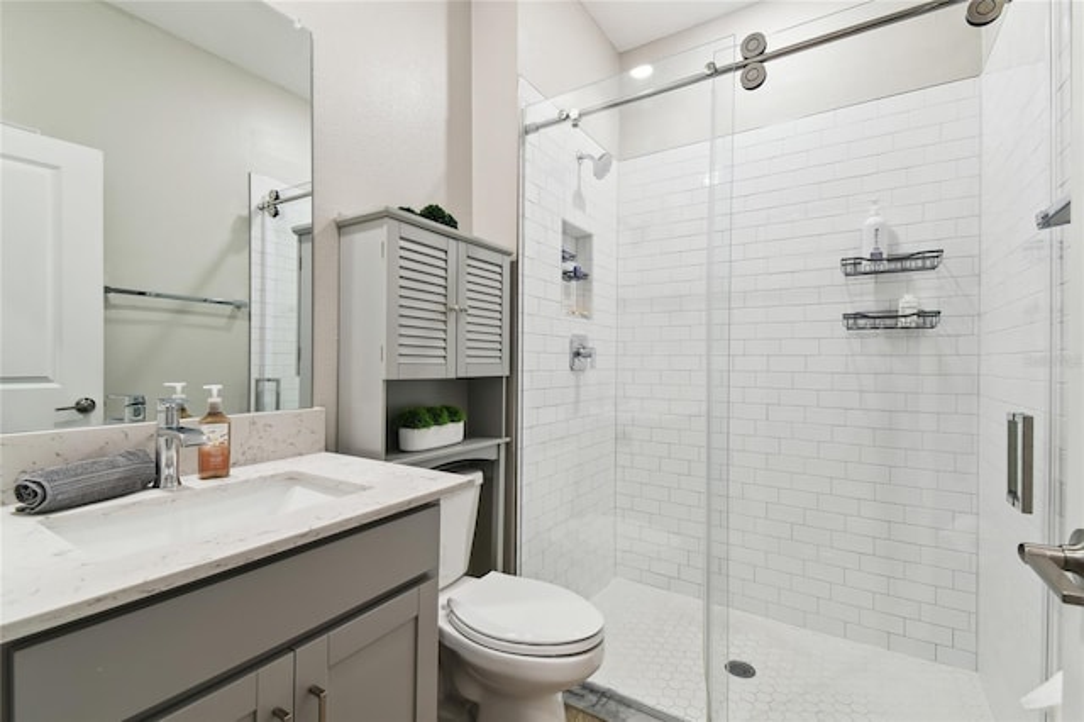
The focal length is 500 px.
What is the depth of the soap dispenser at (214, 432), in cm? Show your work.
Opposite edges: (214, 384), (214, 478)
True size ≈ 22.8 cm
Size in pixels = 478 - 384 = 94 px
Depth = focal length × true size / size in pixels = 500 × 22.8 / 94 = 121.3 cm
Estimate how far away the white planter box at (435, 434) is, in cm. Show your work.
Opposite edges: (398, 441), (464, 433)
True size ≈ 22.5 cm
Size in pixels = √((464 - 398)² + (441 - 433)²) = 66 px
Depth = focal length × true size / size in pixels = 500 × 22.5 / 66 = 170.5 cm
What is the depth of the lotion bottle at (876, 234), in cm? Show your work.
Opposite edges: (874, 201), (874, 260)
True size ≈ 24.3 cm
Size in pixels = 260 - 201 = 59 px
Depth = focal length × true size / size in pixels = 500 × 24.3 / 59 = 205.9 cm
